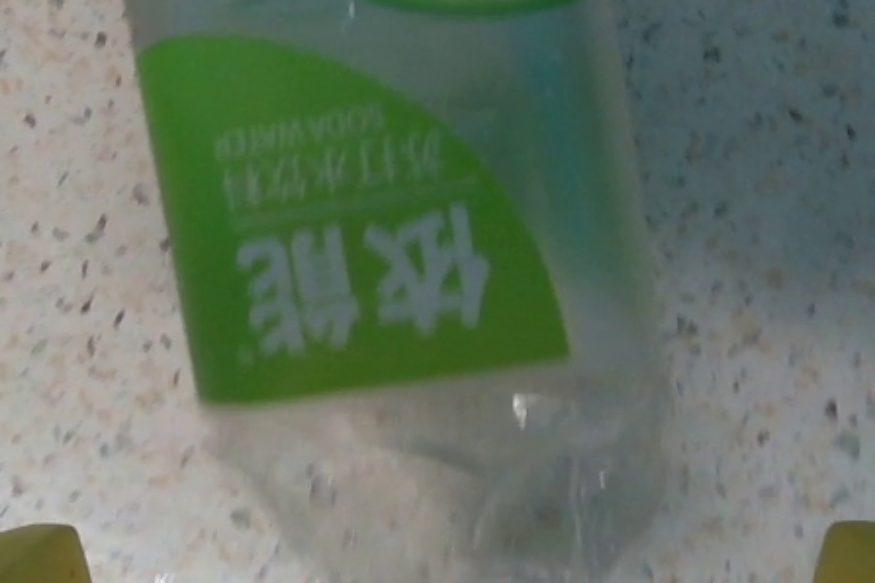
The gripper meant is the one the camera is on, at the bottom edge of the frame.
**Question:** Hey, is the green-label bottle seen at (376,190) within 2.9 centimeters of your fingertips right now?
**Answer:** No

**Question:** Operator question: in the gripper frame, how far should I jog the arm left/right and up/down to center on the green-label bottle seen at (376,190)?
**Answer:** Left: 0.8 centimeters, then up: 4.5 centimeters

